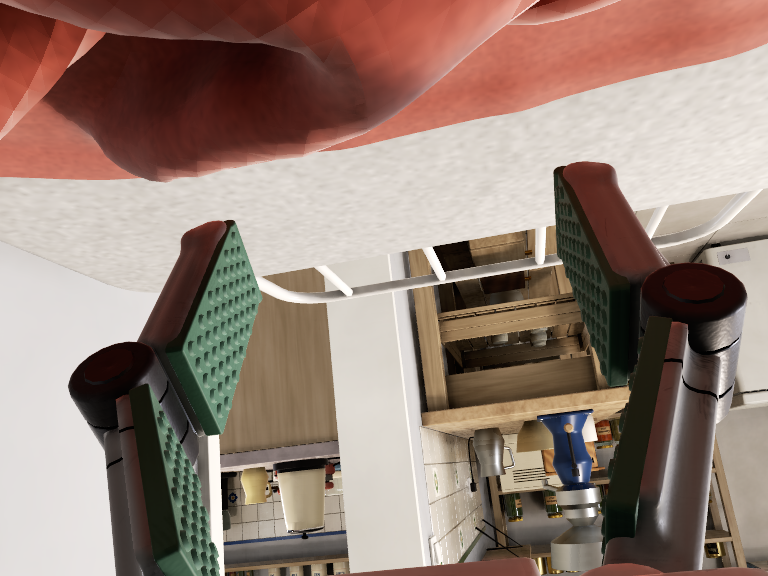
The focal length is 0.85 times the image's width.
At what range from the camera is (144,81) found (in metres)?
0.149

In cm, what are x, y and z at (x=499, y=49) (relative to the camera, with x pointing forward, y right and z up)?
(16.8, 2.9, 6.1)

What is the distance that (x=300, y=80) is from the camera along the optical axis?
103 millimetres

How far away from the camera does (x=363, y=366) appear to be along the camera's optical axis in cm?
172.3

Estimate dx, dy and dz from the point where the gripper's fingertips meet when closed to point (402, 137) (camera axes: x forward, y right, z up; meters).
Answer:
(0.056, 0.003, 0.041)

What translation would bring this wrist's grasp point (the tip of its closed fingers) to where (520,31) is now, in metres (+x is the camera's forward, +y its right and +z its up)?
(0.004, 0.030, 0.055)

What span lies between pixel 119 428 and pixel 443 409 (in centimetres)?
190.7

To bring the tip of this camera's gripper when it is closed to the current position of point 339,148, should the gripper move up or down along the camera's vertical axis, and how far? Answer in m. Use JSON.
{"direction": "up", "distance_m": 0.035}

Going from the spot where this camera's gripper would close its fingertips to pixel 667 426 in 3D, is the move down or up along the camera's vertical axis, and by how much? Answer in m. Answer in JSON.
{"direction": "down", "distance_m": 0.026}

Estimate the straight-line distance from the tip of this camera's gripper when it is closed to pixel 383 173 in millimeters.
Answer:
87

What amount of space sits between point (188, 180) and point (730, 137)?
19.5 centimetres

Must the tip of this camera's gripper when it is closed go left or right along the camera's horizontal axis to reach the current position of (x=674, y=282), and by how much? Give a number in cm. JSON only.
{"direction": "right", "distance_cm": 4.4}

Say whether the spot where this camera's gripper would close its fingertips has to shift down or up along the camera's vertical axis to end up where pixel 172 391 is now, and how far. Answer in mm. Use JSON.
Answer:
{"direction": "down", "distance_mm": 28}

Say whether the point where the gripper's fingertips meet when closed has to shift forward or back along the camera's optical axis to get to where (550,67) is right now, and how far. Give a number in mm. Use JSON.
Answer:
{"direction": "forward", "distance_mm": 19}

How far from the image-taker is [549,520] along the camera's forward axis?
3907 millimetres

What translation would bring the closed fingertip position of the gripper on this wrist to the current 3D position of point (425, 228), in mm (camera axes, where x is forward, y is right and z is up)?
(140, 15, 19)

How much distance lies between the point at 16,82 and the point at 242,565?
4.431 metres

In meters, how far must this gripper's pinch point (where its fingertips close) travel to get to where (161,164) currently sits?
0.057

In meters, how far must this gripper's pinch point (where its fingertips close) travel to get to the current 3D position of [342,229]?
0.133

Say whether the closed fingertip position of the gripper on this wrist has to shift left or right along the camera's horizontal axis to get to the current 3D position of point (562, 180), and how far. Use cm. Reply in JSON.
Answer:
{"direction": "right", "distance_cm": 3.7}
